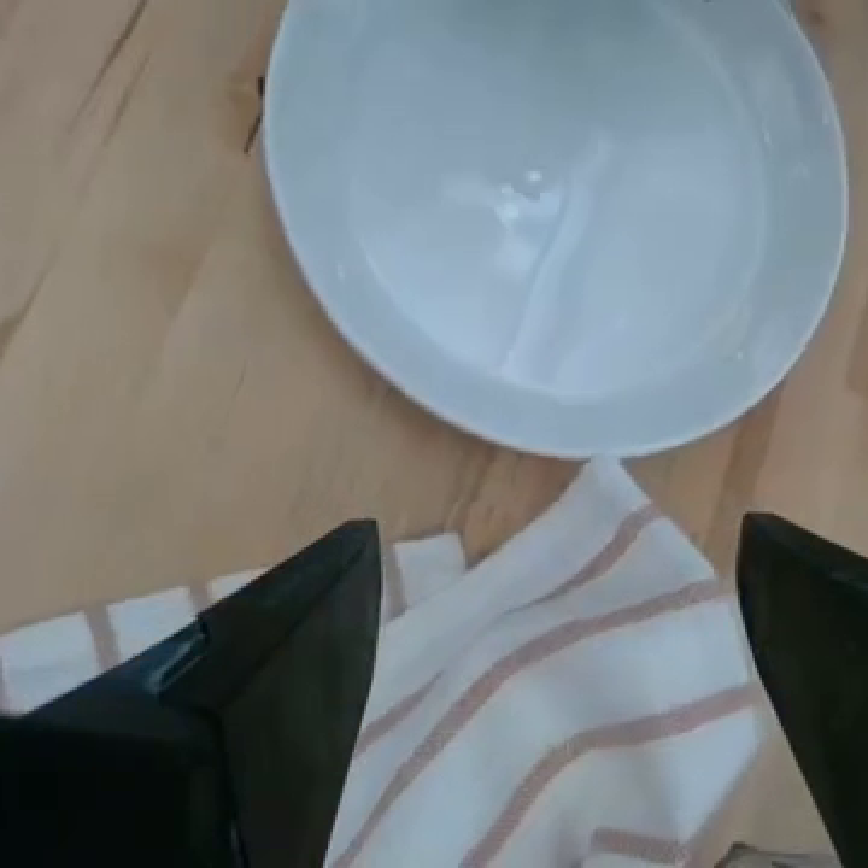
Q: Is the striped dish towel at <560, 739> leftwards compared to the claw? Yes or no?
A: no
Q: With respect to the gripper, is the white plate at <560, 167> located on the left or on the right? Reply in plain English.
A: In the photo, the white plate at <560, 167> is found to the right of the gripper.
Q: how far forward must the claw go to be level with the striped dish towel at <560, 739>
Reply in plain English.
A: To be level with the striped dish towel at <560, 739>, the gripper must still advance 0.090 m.
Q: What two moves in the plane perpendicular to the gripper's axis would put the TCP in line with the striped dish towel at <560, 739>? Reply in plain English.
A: Aligning the claw with the striped dish towel at <560, 739> in gripper coordinates takes 0.013 m right and 0.111 m down.
